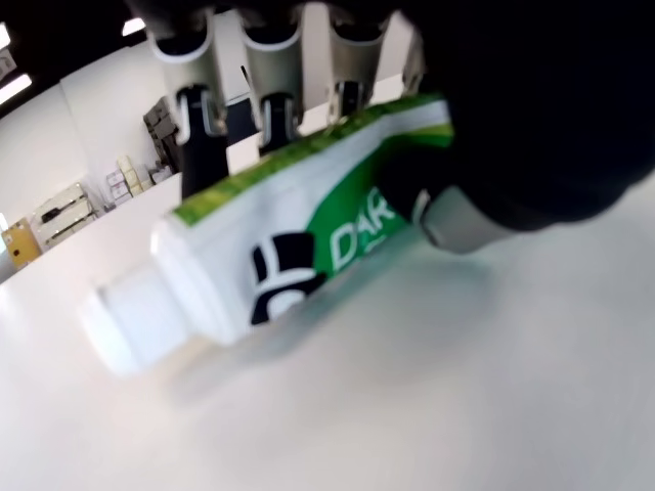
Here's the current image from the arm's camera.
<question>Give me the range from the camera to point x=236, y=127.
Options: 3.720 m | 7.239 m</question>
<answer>3.720 m</answer>
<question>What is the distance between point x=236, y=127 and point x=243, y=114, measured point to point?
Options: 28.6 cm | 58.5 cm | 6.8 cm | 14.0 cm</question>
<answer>14.0 cm</answer>
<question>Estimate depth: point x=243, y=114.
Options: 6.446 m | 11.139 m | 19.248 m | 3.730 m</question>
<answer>3.730 m</answer>
